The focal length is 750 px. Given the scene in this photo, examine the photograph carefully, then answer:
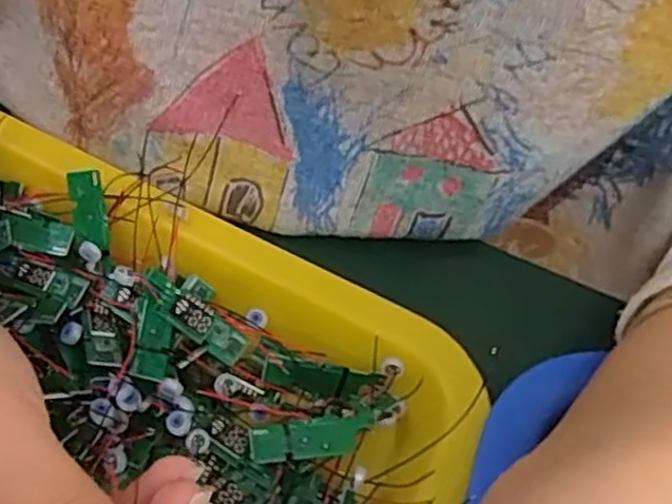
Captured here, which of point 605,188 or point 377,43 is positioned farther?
point 605,188

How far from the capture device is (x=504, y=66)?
9.78 inches

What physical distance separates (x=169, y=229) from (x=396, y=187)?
87mm

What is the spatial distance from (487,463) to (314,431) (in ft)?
0.18

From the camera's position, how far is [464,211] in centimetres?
29.9

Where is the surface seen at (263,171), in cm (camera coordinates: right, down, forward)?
(-2.9, -3.1, 29.5)

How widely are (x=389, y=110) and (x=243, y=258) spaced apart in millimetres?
73

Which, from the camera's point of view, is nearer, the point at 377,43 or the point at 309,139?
the point at 377,43

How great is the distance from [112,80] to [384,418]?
15.2 centimetres

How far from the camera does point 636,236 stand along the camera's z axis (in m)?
0.33

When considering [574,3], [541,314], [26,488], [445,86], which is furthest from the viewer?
[541,314]

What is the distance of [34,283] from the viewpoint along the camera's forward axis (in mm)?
257

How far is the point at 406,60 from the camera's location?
0.25 m

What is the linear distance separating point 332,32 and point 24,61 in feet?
0.46

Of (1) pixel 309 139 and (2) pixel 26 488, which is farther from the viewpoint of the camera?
(1) pixel 309 139

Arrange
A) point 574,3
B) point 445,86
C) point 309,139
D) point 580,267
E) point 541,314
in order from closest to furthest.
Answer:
point 574,3 → point 445,86 → point 309,139 → point 541,314 → point 580,267

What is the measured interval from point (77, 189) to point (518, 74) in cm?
15.3

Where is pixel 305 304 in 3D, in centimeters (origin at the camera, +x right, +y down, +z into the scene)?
(-1.2, 1.9, 27.2)

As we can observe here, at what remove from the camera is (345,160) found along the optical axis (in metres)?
0.29

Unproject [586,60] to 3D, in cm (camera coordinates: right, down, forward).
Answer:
(7.3, -5.7, 24.7)

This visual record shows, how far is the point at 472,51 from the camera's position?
0.809 feet

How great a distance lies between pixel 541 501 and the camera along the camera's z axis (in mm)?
161

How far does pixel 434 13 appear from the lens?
0.24m
